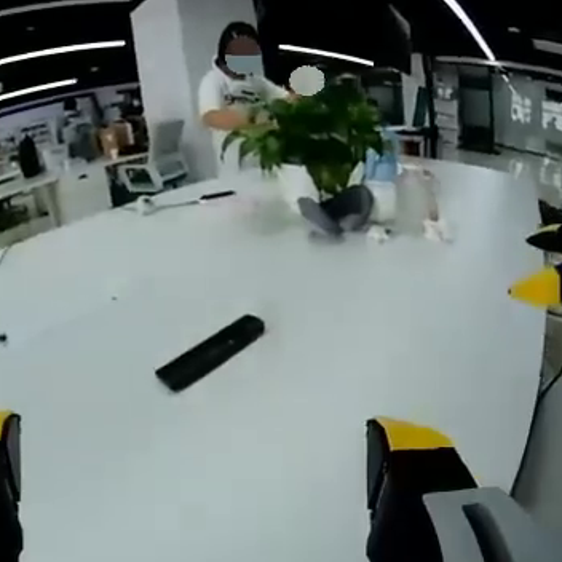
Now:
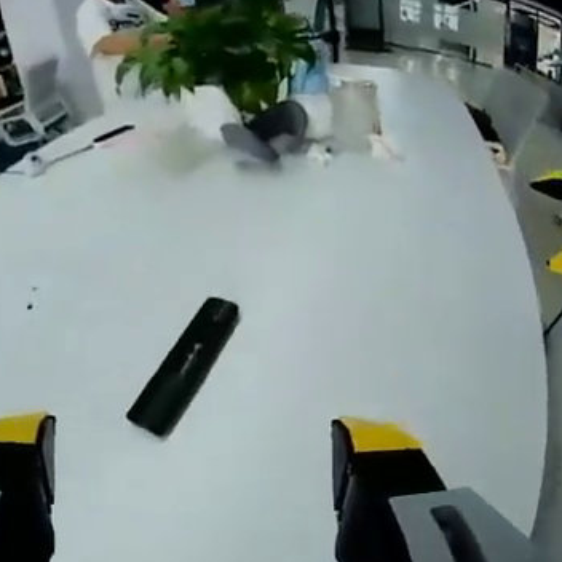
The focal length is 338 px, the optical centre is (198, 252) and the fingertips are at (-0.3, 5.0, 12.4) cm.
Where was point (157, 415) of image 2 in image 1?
[179, 377]
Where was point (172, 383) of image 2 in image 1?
[199, 359]
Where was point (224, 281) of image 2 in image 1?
[265, 308]
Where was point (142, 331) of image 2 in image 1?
[192, 327]
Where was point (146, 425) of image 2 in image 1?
[168, 382]
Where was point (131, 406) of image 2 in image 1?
[162, 366]
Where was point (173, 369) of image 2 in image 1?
[203, 351]
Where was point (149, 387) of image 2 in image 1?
[182, 357]
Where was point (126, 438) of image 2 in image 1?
[151, 390]
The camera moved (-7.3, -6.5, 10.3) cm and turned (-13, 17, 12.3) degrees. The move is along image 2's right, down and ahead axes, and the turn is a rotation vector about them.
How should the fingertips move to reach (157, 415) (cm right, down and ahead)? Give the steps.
In image 1: (179, 377)
Lens distortion: too large to triangulate
Estimated depth ≈ 25.3 cm
Right of the camera ≈ -3.4 cm
Down from the camera ≈ 13.4 cm
Offset = (right, down, depth) − fingertips = (-3.4, 13.4, 25.3) − (-0.3, 5.0, 12.4) = (-3.1, 8.4, 12.9) cm
Between the fingers? no
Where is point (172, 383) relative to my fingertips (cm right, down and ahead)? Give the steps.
In image 1: (199, 359)
Lens distortion: small
With the camera's turn undone = (199, 359) rotated by (13, -17, -12.3) degrees = (113, 289)
Parallax in y = 289 − 383 = -94 px
Pixels from centre = 289 − 252 = 37 px
Depth = (focal length × move down − pixels from centre × move ahead) / parallax = (338 × (-6.5) − 37 × 10.3) / (-94) = (-2197 − 381.1) / (-94) = -2578.1 / (-94) = 27.4 cm
Right of the camera ≈ -2.2 cm
Down from the camera ≈ 11.2 cm
Offset = (right, down, depth) − fingertips = (-2.2, 11.2, 27.4) − (-0.3, 5.0, 12.4) = (-1.9, 6.2, 15.0) cm
Between the fingers? no
